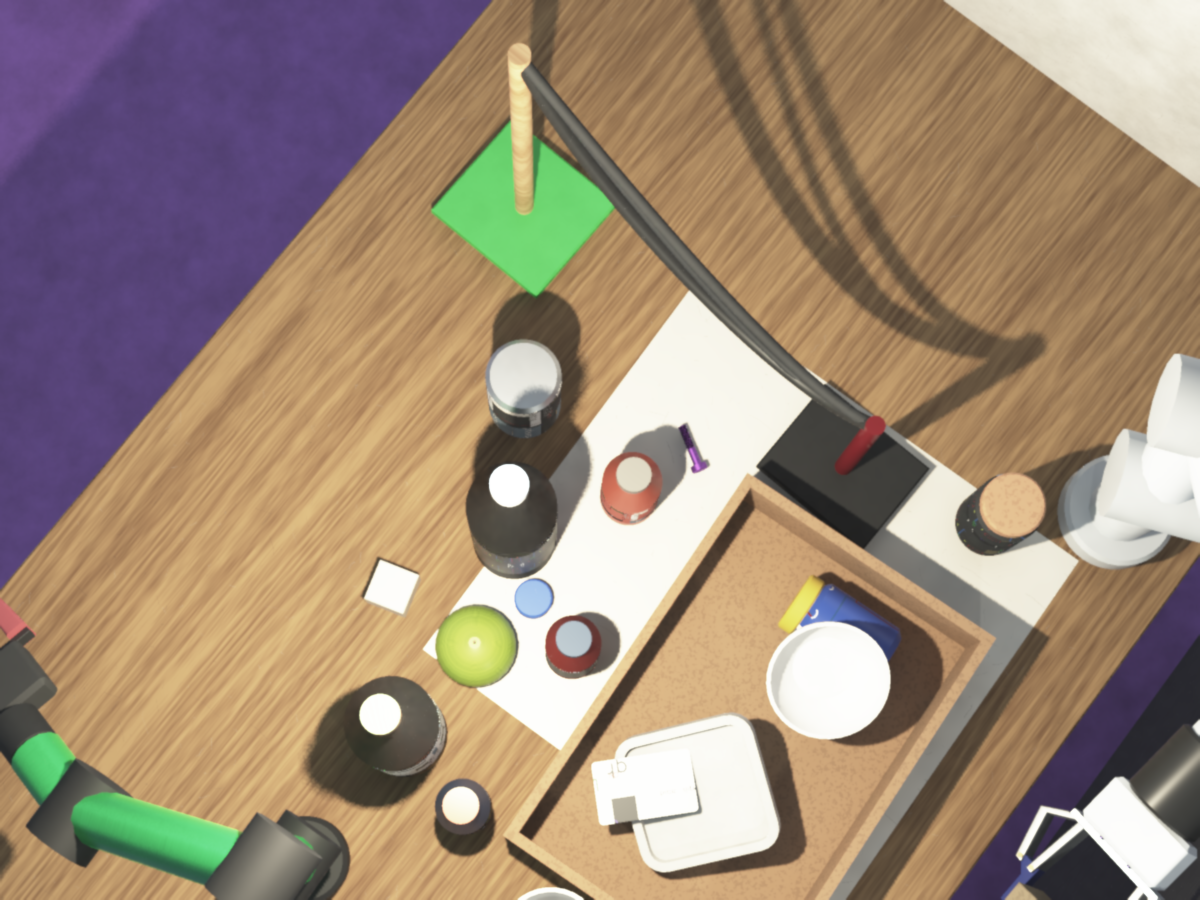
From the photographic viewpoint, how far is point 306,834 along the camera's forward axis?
177.8cm

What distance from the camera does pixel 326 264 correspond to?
202.0cm

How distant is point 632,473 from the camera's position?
1.866 meters

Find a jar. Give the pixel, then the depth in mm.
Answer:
[1000,514], 1870 mm

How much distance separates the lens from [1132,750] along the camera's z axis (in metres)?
2.796

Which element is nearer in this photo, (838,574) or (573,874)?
(573,874)

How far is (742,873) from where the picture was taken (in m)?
1.927

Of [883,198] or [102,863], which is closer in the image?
[102,863]

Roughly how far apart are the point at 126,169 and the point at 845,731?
154.3cm

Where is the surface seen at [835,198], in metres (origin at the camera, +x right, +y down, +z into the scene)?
(0.221, -0.236, 2.043)

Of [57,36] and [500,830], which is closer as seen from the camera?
[500,830]

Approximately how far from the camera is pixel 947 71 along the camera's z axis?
2.069 metres

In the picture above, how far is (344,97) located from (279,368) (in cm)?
110.7

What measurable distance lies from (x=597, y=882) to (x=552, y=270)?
1.823 feet

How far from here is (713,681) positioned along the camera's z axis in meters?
1.956

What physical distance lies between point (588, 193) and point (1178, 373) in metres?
0.592

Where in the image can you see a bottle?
(463,806)

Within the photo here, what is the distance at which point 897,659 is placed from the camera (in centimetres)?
196.4

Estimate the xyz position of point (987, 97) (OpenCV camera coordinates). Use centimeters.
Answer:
(36.7, -33.4, 206.5)
